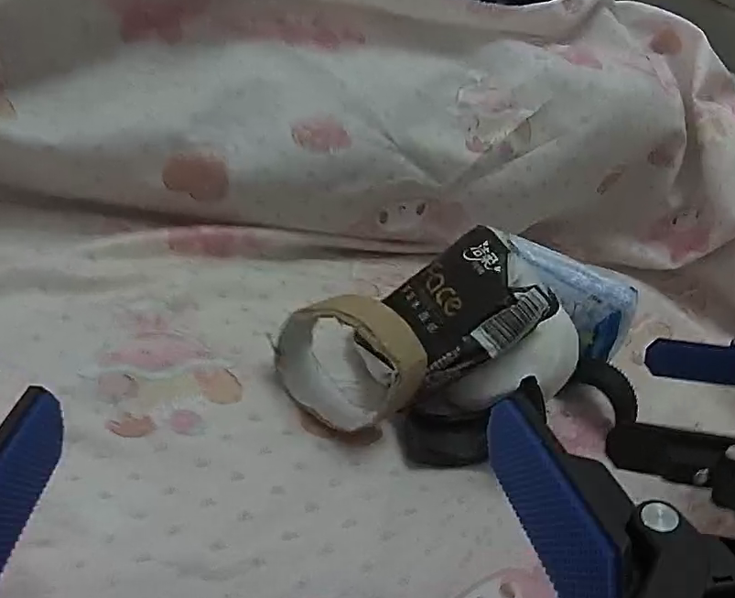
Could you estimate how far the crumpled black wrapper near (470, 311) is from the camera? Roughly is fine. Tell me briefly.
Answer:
Close to 21 centimetres.
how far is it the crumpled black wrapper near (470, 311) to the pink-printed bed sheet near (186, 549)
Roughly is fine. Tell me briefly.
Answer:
13 centimetres or so.
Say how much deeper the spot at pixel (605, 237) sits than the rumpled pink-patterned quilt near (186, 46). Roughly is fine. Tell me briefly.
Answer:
The gap is 15 centimetres.
